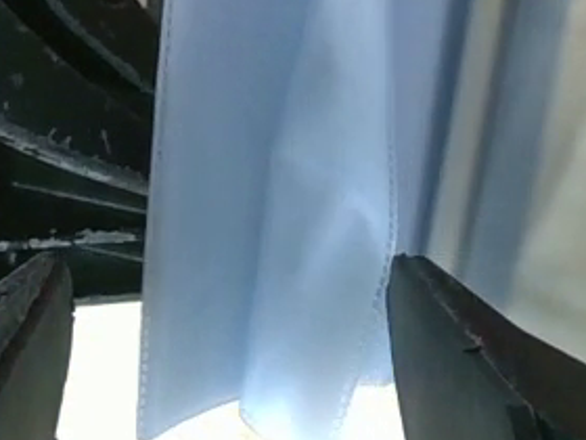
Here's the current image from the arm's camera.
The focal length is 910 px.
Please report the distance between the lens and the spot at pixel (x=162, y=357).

About 15.1 cm from the camera.

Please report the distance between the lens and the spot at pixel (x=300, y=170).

About 14.8 cm from the camera.

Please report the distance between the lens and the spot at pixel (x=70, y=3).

About 14.5 cm from the camera.

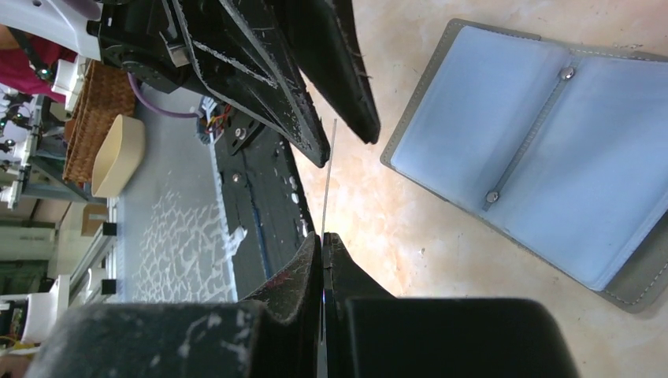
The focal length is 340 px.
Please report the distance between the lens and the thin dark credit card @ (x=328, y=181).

About 29.0 cm from the camera.

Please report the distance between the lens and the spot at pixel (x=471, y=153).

About 19.2 cm from the camera.

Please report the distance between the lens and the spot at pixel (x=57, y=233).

About 399.9 cm from the camera.

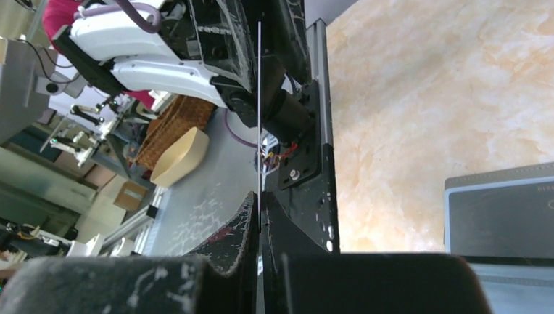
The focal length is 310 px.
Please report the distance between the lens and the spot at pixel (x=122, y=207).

About 421.0 cm from the camera.

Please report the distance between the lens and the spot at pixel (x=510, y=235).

About 20.5 cm from the camera.

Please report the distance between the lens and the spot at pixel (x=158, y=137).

About 79.9 cm from the camera.

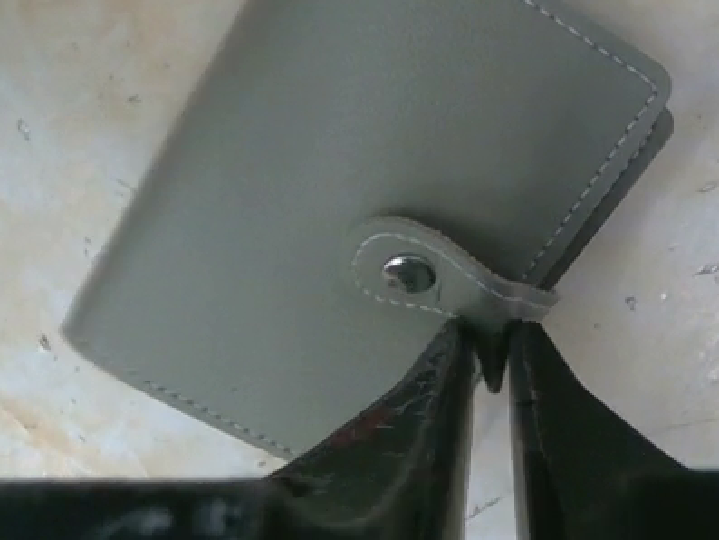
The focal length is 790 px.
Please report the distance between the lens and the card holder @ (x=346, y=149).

About 16.6 cm from the camera.

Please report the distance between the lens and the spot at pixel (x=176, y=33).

About 17.8 cm from the camera.

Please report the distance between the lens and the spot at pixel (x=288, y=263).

About 17.4 cm from the camera.

